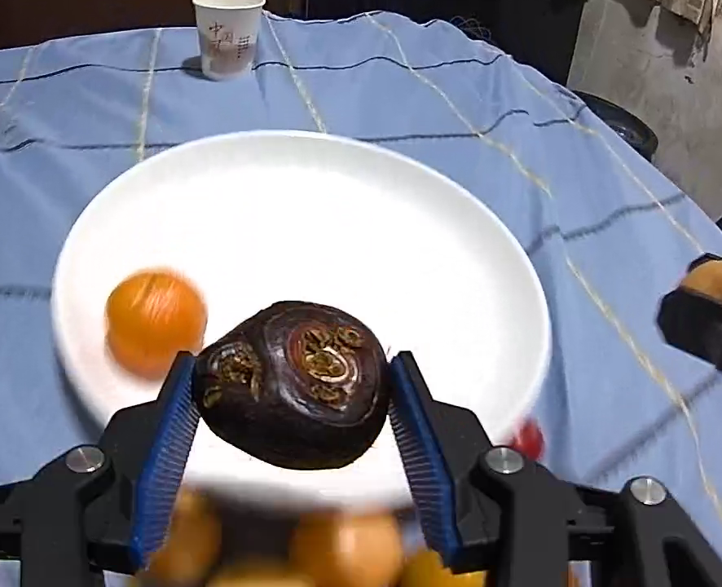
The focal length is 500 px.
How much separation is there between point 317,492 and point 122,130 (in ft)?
1.13

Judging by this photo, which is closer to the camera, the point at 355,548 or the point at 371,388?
the point at 371,388

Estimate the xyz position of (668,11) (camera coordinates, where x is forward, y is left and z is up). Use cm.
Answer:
(119.7, -102.9, 84.5)

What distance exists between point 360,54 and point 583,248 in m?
0.36

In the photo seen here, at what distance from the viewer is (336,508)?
17.1cm

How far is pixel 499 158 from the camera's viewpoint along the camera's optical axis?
42.2 cm

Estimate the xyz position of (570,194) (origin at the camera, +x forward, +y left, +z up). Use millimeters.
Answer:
(414, -188, 83)

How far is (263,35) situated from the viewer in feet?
1.80

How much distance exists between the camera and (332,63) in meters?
0.53

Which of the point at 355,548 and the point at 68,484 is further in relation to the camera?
the point at 355,548

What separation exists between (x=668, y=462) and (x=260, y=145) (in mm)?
328

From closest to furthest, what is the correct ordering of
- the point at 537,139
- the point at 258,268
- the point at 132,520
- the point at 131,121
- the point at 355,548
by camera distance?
the point at 132,520 → the point at 355,548 → the point at 258,268 → the point at 131,121 → the point at 537,139

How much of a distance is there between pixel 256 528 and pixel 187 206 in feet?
0.64

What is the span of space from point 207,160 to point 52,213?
11.4 centimetres

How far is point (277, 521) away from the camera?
19.3cm

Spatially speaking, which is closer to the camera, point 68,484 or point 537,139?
point 68,484

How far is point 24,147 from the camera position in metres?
0.33

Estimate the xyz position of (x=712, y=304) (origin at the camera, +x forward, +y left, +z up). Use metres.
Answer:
(0.118, -0.101, -0.006)

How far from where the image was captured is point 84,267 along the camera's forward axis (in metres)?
0.23

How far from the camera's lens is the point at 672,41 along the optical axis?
1.23 meters

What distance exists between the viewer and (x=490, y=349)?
0.26m

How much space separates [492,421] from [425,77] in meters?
0.45

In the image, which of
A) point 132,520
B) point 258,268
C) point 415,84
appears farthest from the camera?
point 415,84
